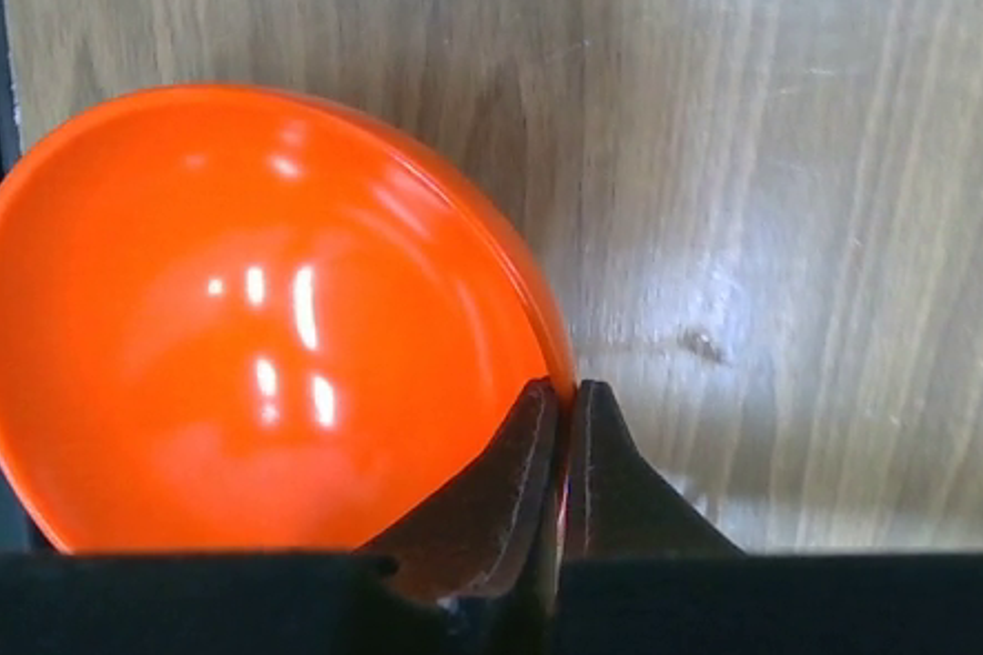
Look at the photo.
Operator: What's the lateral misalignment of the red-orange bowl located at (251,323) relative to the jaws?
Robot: Just about 6.4 cm to the left.
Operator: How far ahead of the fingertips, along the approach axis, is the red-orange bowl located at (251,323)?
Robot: Close to 2.6 cm.
